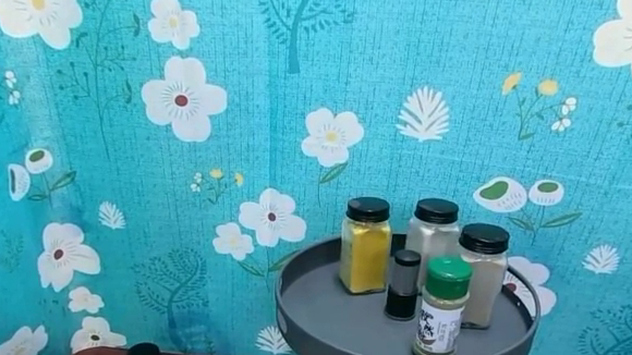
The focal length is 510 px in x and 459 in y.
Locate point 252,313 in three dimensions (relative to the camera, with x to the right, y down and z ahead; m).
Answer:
(-0.095, 0.223, 0.742)

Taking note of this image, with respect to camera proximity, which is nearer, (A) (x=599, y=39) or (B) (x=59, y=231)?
(A) (x=599, y=39)

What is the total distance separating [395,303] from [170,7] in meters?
0.40

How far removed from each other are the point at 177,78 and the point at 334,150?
193 millimetres

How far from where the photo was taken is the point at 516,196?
606 mm

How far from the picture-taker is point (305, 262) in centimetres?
56.2

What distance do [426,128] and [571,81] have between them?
0.15 meters

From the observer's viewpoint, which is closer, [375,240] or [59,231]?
[375,240]

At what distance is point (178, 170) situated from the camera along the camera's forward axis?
2.130 feet

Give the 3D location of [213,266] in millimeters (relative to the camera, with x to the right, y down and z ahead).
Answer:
(-146, 140, 722)

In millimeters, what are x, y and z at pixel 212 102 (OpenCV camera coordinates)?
(-118, -93, 614)

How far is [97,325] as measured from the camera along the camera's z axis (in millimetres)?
789

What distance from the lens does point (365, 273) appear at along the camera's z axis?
517 millimetres

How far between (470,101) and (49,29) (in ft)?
1.54

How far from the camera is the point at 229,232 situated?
2.279ft

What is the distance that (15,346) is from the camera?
0.61m

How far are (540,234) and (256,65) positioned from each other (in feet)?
1.30

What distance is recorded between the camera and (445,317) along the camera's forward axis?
403mm

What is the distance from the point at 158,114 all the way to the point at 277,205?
0.593 feet

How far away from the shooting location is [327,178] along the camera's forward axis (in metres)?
0.62
